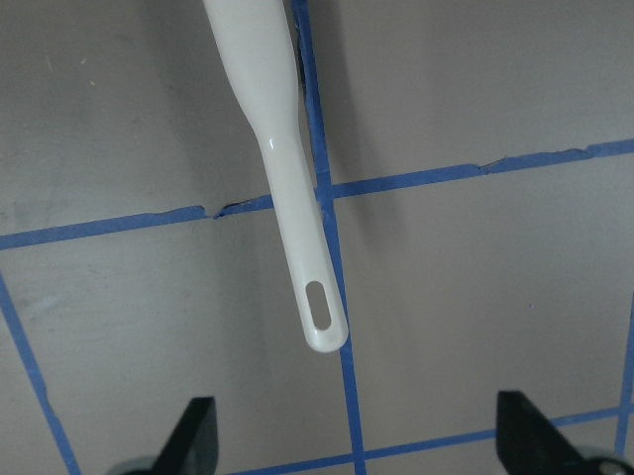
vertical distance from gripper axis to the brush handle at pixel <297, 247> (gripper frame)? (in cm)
4.4cm up relative to the gripper axis.
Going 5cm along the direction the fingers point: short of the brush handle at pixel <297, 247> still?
yes
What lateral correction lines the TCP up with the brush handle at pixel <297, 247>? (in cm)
Something like 2.4cm to the left.
